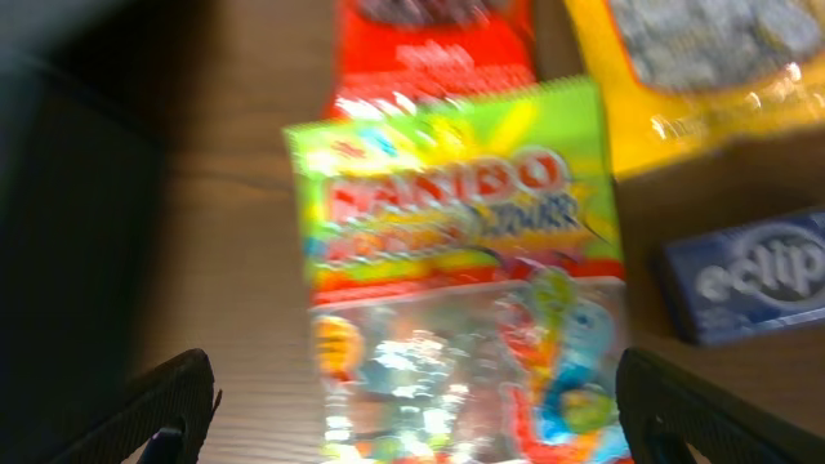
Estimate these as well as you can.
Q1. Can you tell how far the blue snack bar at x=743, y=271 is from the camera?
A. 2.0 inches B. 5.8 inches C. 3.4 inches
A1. B.

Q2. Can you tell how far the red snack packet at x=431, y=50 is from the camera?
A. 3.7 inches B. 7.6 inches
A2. B.

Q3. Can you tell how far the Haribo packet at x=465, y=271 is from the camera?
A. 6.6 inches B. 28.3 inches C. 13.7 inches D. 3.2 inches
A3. A.

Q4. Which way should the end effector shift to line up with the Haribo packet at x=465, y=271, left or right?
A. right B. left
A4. A.

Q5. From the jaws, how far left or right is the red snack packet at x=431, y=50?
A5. 0.4 inches right

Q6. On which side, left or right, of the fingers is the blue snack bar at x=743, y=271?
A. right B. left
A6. A.

